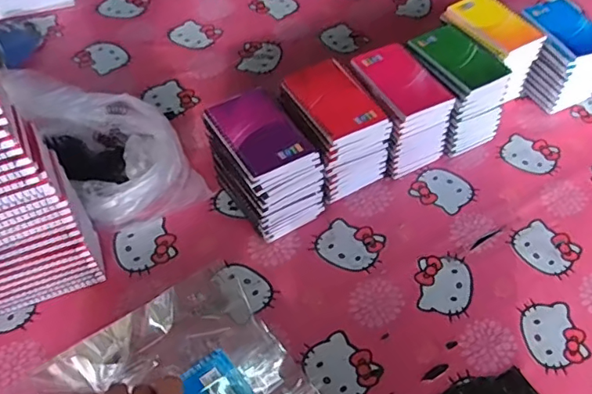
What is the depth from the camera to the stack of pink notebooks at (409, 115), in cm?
74.8
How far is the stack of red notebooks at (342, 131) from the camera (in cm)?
71.4
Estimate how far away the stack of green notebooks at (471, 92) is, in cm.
77.9
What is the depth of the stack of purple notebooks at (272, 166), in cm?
67.3
